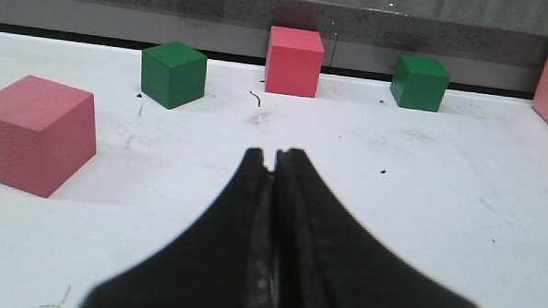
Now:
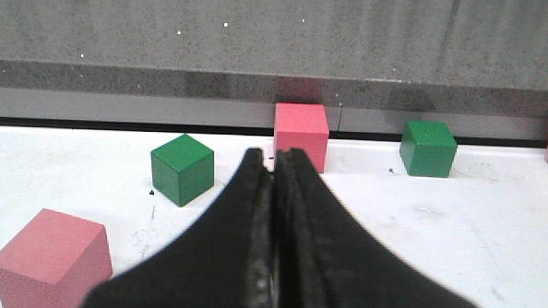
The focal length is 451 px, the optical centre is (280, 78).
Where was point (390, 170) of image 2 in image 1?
[381, 101]
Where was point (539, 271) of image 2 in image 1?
[526, 190]
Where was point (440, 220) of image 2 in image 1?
[430, 143]
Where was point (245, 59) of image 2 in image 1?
out of view
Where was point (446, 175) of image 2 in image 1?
[436, 110]
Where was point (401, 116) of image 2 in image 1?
[394, 55]
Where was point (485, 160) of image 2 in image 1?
[474, 102]
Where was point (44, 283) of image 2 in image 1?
[27, 130]
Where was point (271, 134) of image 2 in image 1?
[264, 60]
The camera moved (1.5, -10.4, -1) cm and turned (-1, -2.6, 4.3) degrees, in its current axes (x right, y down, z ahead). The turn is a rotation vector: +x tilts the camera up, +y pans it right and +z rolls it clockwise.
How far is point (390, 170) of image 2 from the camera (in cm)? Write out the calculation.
In image 1: (381, 101)
Lens distortion: small
With the camera's turn undone = (381, 101) rotated by (1, 2.6, -4.3) degrees = (404, 85)
Shift in y = 85 - 170 = -85 px
Pixels from centre = 85 - 78 = 7 px
Depth = (focal length · move down - pixels from centre · move ahead) / shift = (451 · (-10.4) - 7 · (-1)) / (-85) = (-4690.4 - (-7)) / (-85) = -4683.4 / (-85) = 55.1 cm
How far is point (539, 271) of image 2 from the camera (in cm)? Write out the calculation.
In image 1: (526, 190)
Lens distortion: small
With the camera's turn undone = (526, 190) rotated by (1, 2.6, -4.3) degrees = (560, 165)
Shift in y = 165 - 271 = -106 px
Pixels from centre = 165 - 78 = 87 px
Depth = (focal length · move down - pixels from centre · move ahead) / shift = (451 · (-10.4) - 87 · (-1)) / (-106) = (-4690.4 - (-87)) / (-106) = -4603.4 / (-106) = 43.4 cm
